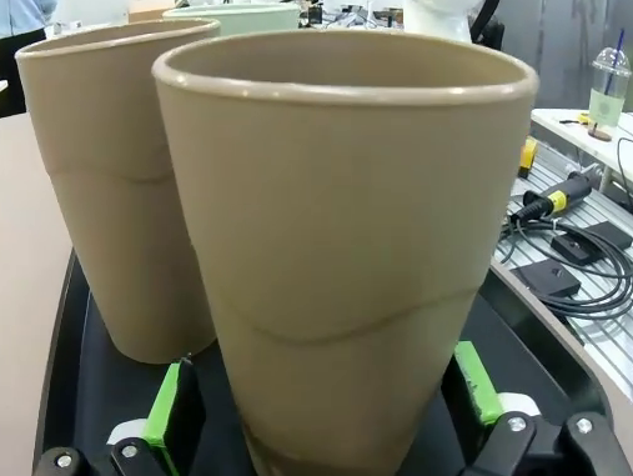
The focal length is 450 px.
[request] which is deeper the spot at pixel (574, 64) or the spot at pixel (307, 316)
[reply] Looks like the spot at pixel (574, 64).
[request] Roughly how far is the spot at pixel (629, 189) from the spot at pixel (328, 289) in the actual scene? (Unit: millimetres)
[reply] About 852mm, straight-line.
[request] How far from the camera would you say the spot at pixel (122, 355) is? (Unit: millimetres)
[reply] Maybe 220mm.
